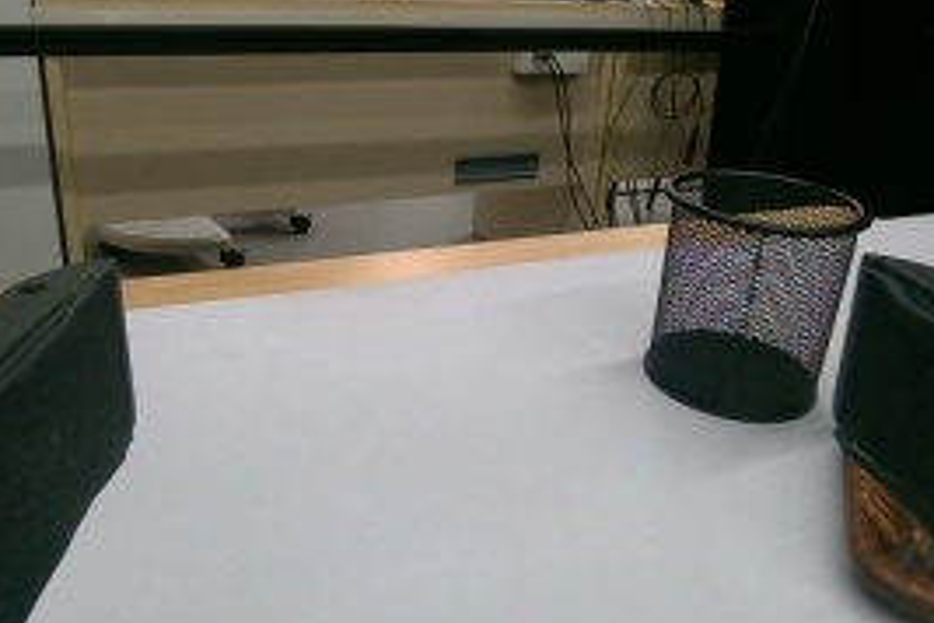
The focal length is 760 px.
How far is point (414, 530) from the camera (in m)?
0.278
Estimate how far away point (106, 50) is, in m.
1.049
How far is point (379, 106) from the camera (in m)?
1.555
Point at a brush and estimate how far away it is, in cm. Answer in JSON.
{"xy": [914, 565], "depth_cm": 25.4}
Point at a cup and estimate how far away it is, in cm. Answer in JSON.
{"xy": [750, 295], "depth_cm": 33.4}
